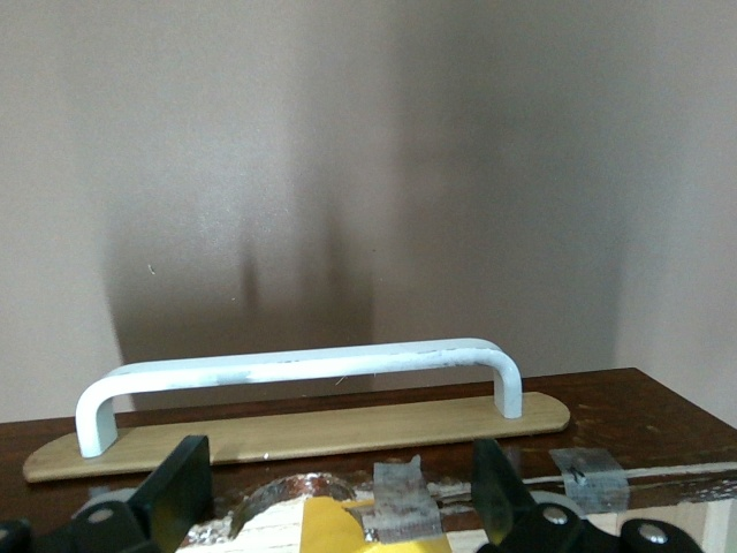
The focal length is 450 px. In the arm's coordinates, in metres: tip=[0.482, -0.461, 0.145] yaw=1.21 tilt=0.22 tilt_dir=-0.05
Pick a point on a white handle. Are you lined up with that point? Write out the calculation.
White handle: pixel (96, 426)
Where the gripper would land: (344, 450)
Gap right in the image ~ -0.087 m
Gap up in the image ~ 0.013 m
Image right, in the arm's axes = (cos(yaw), sin(yaw)) = (cos(1.21), sin(1.21)) = (0.353, 0.936)
Image up, in the arm's axes = (-sin(yaw), cos(yaw)) = (-0.936, 0.353)
Move = gap right * image right + gap up * image up = -0.087 * (0.353, 0.936) + 0.013 * (-0.936, 0.353) = (-0.043, -0.077) m
New position = tip + move = (0.482, -0.461) + (-0.043, -0.077) = (0.439, -0.538) m
Distance to move = sqrt((-0.043)**2 + (-0.077)**2) = 0.088 m
Lined up (within 0.02 m)? 0.088 >= 0.02, so no
